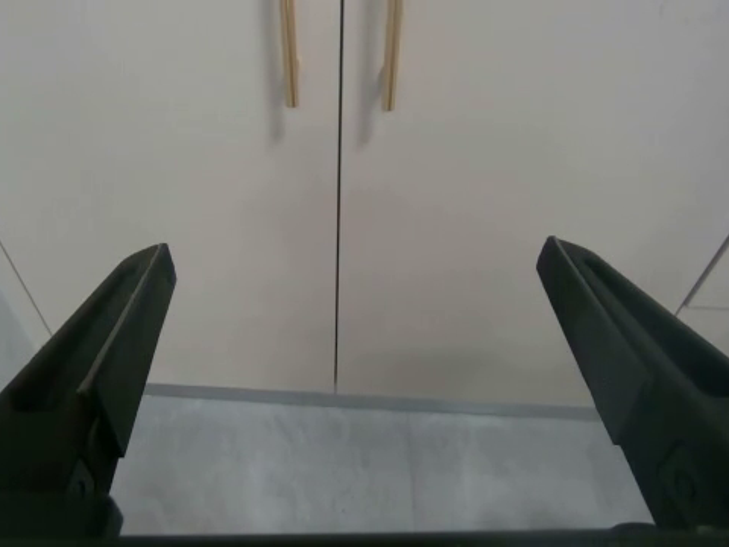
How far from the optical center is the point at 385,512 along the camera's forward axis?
2.290 feet

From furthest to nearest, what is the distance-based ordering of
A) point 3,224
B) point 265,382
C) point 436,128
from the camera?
point 265,382 > point 3,224 > point 436,128

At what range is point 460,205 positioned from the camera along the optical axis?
492 millimetres

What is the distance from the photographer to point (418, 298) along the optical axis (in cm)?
57.6

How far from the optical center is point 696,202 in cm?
49.7

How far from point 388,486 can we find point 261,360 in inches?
10.62

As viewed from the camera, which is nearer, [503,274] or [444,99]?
[444,99]

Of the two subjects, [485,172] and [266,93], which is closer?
[266,93]

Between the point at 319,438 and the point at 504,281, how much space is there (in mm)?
396

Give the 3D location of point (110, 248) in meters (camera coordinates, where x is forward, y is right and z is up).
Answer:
(0.522, -0.281, 0.028)

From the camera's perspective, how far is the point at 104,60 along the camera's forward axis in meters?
0.389

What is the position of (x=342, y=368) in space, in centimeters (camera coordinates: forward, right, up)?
(66.1, -3.2, -12.6)

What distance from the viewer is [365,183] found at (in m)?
0.472

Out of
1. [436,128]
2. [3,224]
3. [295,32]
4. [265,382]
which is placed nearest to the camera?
[295,32]

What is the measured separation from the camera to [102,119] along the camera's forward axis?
1.388 ft

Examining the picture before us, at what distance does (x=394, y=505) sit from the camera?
2.322 ft

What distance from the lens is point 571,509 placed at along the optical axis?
0.723 meters

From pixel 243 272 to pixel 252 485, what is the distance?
1.152 ft

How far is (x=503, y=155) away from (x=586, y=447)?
550mm

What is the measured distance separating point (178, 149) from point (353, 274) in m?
0.221

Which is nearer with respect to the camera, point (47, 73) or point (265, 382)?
point (47, 73)

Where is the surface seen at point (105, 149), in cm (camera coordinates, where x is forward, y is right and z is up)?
(44.3, -24.3, 11.6)

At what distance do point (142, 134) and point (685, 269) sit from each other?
1.859 ft
